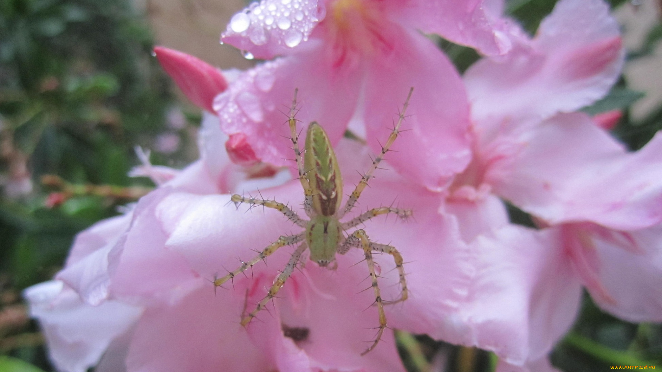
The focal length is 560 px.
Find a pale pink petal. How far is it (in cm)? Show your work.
Pixel: (423, 113)
Opposite edges: (398, 33), (440, 188)
Span in the image = √((440 - 398)² + (188 - 33)²) = 161 px
Real span ≈ 2.5 cm
Distance from the camera = focal length × real span / span in the image = 560 × 2.5 / 161 = 8.7 cm
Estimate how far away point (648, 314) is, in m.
0.096
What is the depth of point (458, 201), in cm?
9.7
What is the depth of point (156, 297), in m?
0.089
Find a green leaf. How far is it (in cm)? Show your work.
Pixel: (614, 101)
Opposite edges: (582, 110), (641, 92)
Span in the image = √((641 - 582)² + (110 - 92)²) = 62 px
Real span ≈ 1.3 cm
Distance from the camera = focal length × real span / span in the image = 560 × 1.3 / 62 = 11.7 cm
